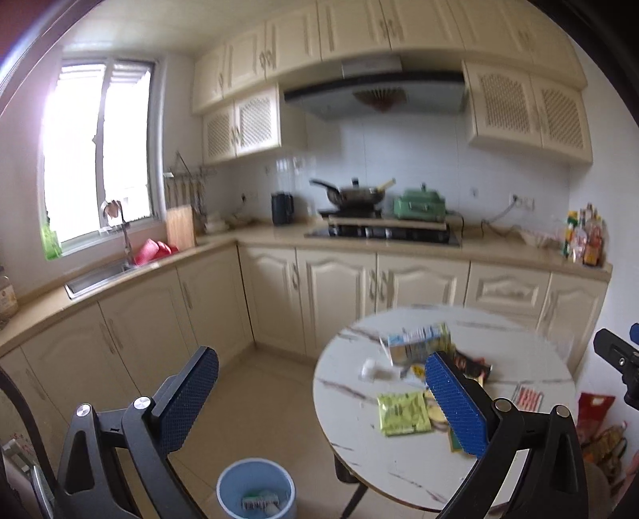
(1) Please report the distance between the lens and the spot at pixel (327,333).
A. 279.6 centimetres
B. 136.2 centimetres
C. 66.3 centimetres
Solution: B
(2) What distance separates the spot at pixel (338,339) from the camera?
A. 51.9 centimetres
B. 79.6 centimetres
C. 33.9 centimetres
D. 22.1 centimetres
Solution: A
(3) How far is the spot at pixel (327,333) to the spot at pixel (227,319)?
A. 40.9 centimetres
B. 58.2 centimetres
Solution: B
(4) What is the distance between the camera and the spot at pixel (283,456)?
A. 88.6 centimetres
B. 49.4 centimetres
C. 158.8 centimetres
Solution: A
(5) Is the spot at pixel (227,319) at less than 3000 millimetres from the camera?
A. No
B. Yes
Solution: B
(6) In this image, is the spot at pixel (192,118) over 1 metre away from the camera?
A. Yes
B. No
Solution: A
